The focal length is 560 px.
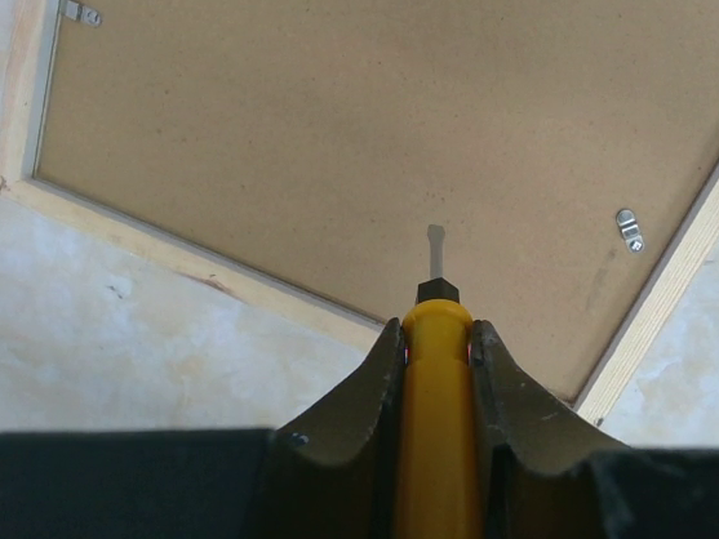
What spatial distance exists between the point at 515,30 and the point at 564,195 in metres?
0.077

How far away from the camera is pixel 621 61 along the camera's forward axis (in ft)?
0.743

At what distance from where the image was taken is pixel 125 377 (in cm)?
35.9

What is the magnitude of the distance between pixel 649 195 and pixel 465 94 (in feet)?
0.321

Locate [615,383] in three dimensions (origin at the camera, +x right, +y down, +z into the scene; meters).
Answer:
(0.136, 0.061, 0.282)

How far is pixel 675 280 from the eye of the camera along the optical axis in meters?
0.257

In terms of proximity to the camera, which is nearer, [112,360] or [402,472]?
[402,472]

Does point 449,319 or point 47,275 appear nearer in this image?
point 449,319

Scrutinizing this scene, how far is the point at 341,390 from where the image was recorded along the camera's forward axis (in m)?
0.098

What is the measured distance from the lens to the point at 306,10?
0.254 m

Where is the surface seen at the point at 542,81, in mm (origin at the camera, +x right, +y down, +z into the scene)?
(81, -84, 238)

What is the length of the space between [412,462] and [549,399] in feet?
0.086

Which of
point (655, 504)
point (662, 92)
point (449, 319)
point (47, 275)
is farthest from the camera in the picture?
point (47, 275)

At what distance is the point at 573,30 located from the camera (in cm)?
22.7

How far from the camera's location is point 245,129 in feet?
0.923

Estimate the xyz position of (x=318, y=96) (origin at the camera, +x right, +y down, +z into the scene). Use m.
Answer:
(-0.018, -0.081, 0.266)

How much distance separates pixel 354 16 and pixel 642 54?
0.418 feet

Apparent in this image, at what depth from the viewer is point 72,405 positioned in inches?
14.77

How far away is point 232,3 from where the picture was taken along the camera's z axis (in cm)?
26.1

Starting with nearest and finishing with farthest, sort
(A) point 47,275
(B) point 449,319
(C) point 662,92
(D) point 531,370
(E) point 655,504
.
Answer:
(E) point 655,504, (B) point 449,319, (C) point 662,92, (D) point 531,370, (A) point 47,275

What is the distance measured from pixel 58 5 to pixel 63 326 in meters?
0.177

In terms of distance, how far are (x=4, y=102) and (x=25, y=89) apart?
1.5 centimetres

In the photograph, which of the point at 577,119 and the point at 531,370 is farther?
the point at 531,370
